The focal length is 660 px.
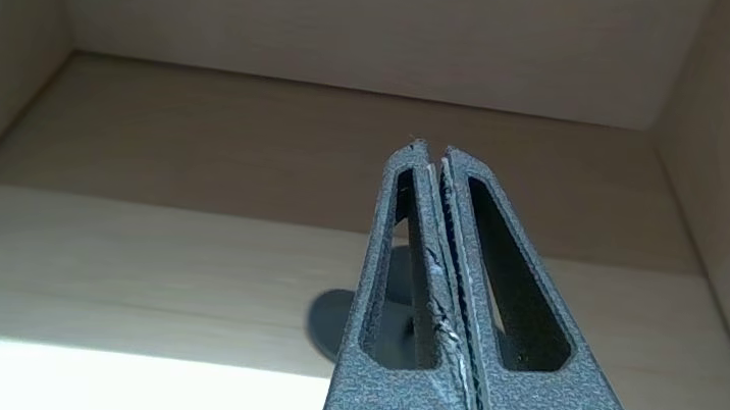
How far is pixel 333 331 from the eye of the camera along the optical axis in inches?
34.11

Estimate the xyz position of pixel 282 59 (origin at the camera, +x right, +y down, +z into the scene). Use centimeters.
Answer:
(-15.6, -27.9, 126.3)

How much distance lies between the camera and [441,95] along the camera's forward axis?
1.28 meters

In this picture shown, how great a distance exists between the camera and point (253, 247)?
3.235ft

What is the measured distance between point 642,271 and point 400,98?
1.816ft

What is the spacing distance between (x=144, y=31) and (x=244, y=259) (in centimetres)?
55.7

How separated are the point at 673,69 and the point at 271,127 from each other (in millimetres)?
749

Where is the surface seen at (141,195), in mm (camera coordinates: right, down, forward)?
(-348, -16, 1038)

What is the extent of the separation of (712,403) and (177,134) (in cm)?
92.3

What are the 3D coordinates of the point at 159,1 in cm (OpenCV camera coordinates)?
(-37.6, -37.5, 121.3)

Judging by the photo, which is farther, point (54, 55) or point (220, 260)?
point (54, 55)

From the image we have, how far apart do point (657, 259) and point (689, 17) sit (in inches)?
17.30

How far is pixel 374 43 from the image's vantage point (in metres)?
1.22

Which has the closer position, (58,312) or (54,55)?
(58,312)

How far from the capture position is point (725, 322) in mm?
957

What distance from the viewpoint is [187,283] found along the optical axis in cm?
92.5

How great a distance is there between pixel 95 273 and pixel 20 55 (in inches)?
17.31

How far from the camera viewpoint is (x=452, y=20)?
1.18 metres

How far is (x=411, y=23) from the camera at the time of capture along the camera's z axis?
1189 mm

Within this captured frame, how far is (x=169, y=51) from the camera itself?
1278 millimetres
